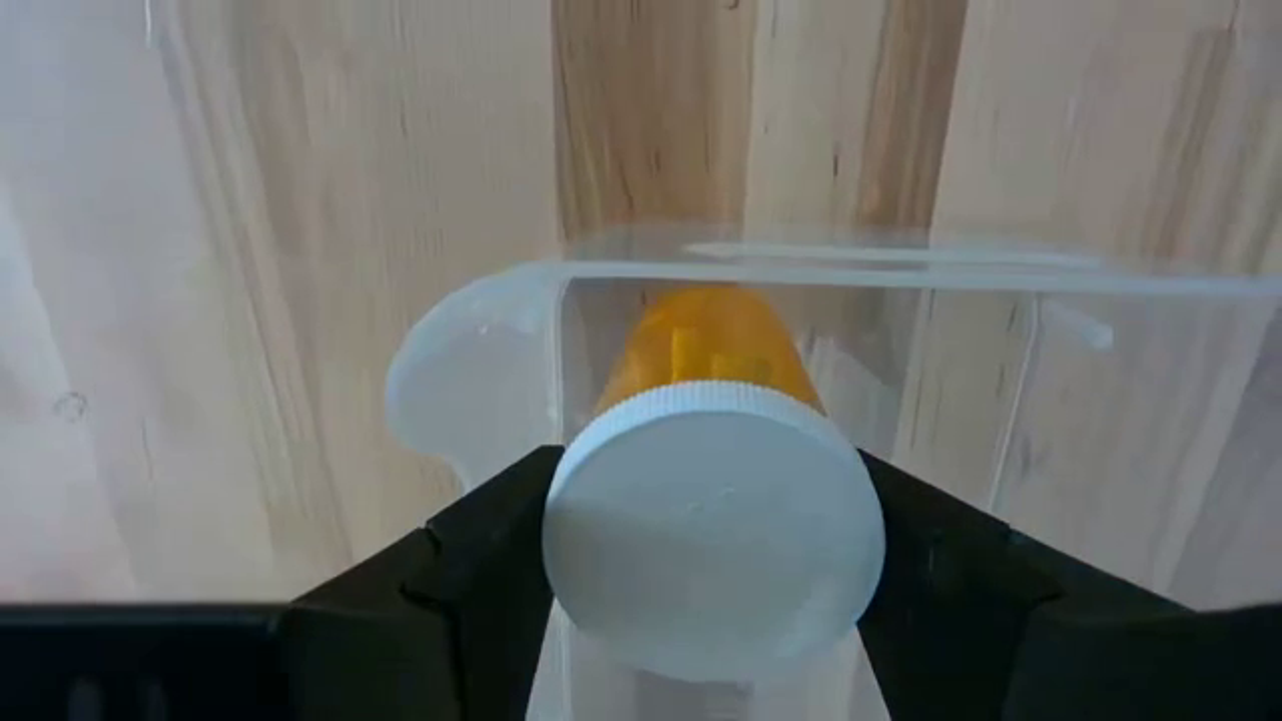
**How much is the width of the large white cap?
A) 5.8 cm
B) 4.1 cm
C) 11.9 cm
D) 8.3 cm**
B)

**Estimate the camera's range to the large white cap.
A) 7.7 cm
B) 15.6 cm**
A)

